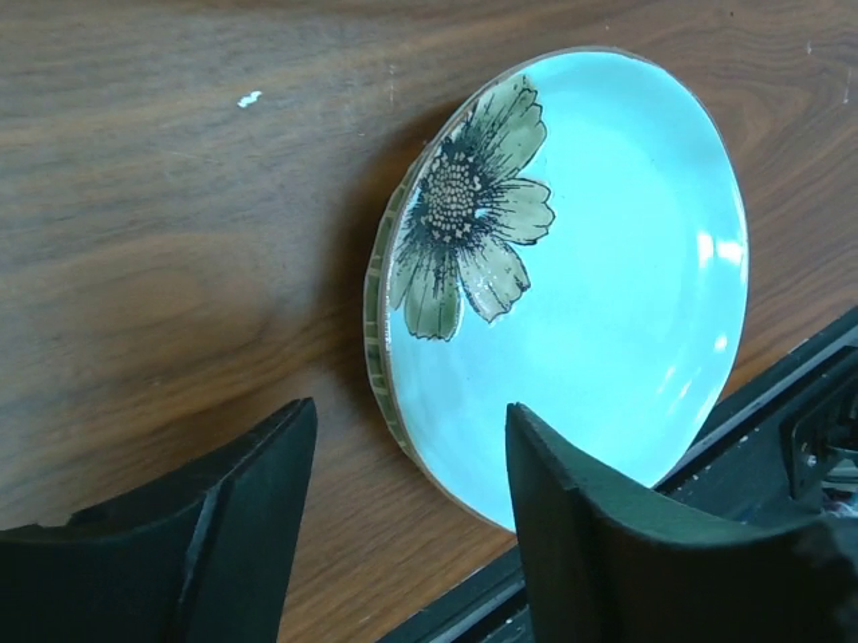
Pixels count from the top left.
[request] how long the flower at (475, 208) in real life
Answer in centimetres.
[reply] Approximately 9.8 cm
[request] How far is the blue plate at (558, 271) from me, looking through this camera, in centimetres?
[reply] Approximately 22.7 cm
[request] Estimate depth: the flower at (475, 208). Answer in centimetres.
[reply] Approximately 19.5 cm
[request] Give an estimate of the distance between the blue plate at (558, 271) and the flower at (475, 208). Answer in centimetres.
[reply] Approximately 5.4 cm
